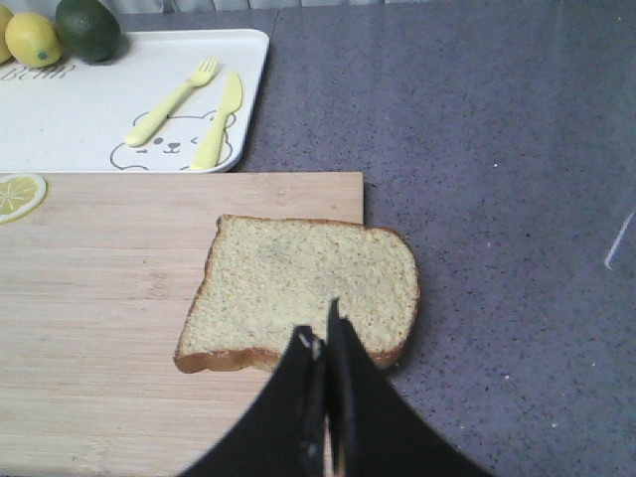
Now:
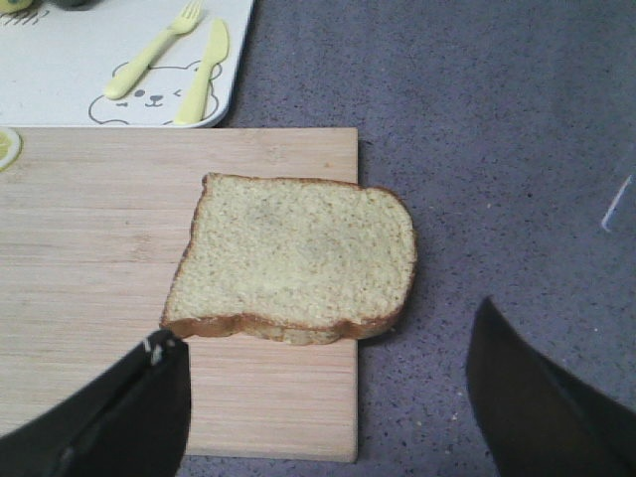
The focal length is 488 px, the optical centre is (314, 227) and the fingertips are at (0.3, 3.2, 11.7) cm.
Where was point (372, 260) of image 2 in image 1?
[377, 296]
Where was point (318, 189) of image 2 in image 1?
[326, 229]
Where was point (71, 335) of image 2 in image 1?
[87, 369]
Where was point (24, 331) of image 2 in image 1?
[43, 365]
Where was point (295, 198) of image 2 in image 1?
[304, 238]
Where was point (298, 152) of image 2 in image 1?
[307, 195]
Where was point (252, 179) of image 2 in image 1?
[264, 220]
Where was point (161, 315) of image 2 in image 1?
[175, 349]
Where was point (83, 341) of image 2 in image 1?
[99, 374]
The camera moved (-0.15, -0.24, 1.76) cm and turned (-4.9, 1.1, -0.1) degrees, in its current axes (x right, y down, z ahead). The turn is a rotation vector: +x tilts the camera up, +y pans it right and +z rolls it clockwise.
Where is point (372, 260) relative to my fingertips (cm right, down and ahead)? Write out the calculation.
Same point in image 1: (377, 296)
Lens distortion: small
Without the rotation = (377, 296) rotated by (4.9, -1.1, 0.1) degrees = (367, 254)
Disparity in y = 254 − 260 = -6 px, too small to triangulate
Estimated depth ≈ 28.5 cm
Right of the camera = (x − centre x) × depth ÷ focal length = (372 − 314) × 28.5 ÷ 488 = 3.4 cm
Down from the camera = (y − centre y) × depth ÷ focal length = (260 − 227) × 28.5 ÷ 488 = 1.9 cm
From the fingertips = (right, down, depth) − fingertips = (3.4, 1.9, 28.5) − (0.3, 3.2, 11.7) = (3.1, -1.3, 16.8) cm
Between the fingers? no
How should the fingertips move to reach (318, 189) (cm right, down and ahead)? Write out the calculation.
Same point in image 1: (326, 229)
Lens distortion: small
Without the rotation = (326, 229) rotated by (4.9, -1.1, 0.1) degrees = (317, 187)
Disparity in y = 187 − 189 = -2 px, too small to triangulate
Estimated depth ≈ 32.1 cm
Right of the camera = (x − centre x) × depth ÷ focal length = (318 − 314) × 32.1 ÷ 488 = 0.3 cm
Down from the camera = (y − centre y) × depth ÷ focal length = (189 − 227) × 32.1 ÷ 488 = -2.5 cm
From the fingertips = (right, down, depth) − fingertips = (0.3, -2.5, 32.1) − (0.3, 3.2, 11.7) = (0.0, -5.7, 20.4) cm
Between the fingers? no
